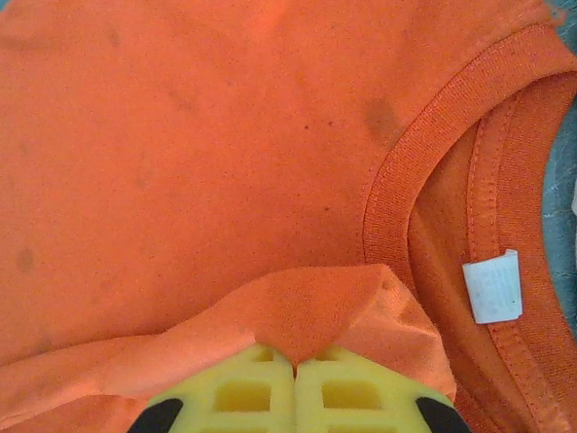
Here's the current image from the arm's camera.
| the collar at (x=439, y=128) depth from viewpoint | 16 cm |
| the point at (x=174, y=80) camera distance | 21 cm |
| the point at (x=200, y=198) camera range | 21 cm |
